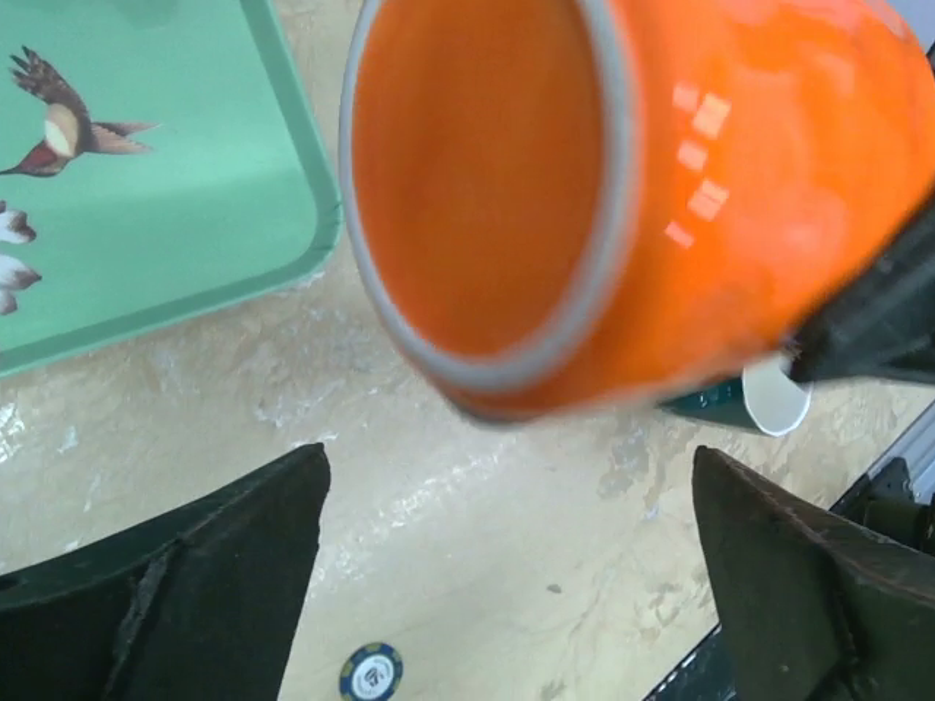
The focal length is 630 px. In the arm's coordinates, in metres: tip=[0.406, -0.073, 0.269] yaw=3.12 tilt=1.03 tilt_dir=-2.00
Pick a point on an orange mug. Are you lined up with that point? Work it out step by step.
Orange mug: pixel (639, 167)
Spot straight below the gripper: (279, 420)
Offset right in the image: about -0.021 m (measured in the arm's xy plane; from this camera angle, the point appears right of the landing spot)
Offset up in the image: about 0.046 m
Image right, in the arm's axes = (cos(yaw), sin(yaw)) = (cos(3.12), sin(3.12)) = (-1.000, 0.022)
Image up, in the arm's axes = (-sin(yaw), cos(yaw)) = (-0.022, -1.000)
Move = offset right * image right + offset up * image up = -0.021 * (-1.000, 0.022) + 0.046 * (-0.022, -1.000) = (0.020, -0.046) m
New position = tip + move = (0.406, -0.073) + (0.020, -0.046) = (0.426, -0.119) m
Length of the move = sqrt(0.020^2 + (-0.046)^2) = 0.050 m
Lined up (within 0.02 m)? 0.050 >= 0.02, so no
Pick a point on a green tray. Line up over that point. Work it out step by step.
Green tray: pixel (157, 222)
Spot straight below the gripper: (279, 420)
Offset right in the image: about -0.065 m
Offset up in the image: about 0.104 m
Image right, in the arm's axes = (cos(yaw), sin(yaw)) = (cos(3.12), sin(3.12)) = (-1.000, 0.022)
Image up, in the arm's axes = (-sin(yaw), cos(yaw)) = (-0.022, -1.000)
Move = offset right * image right + offset up * image up = -0.065 * (-1.000, 0.022) + 0.104 * (-0.022, -1.000) = (0.063, -0.105) m
New position = tip + move = (0.406, -0.073) + (0.063, -0.105) = (0.469, -0.178) m
Length of the move = sqrt(0.063^2 + (-0.105)^2) = 0.122 m
Already lined up (within 0.02 m)? 0.122 >= 0.02, so no
